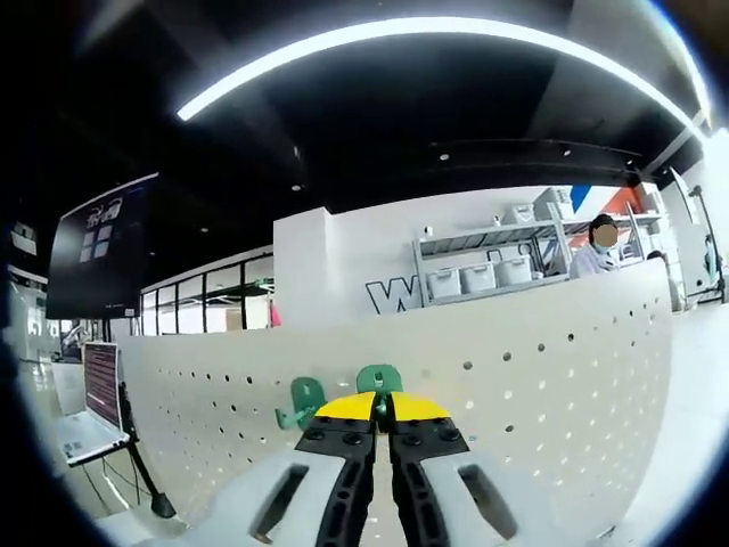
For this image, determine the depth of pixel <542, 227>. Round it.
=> 2.1 m
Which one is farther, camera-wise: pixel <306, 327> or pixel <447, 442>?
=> pixel <306, 327>
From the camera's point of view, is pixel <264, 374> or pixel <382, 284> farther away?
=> pixel <382, 284>
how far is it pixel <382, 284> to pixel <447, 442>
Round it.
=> 2.6 m
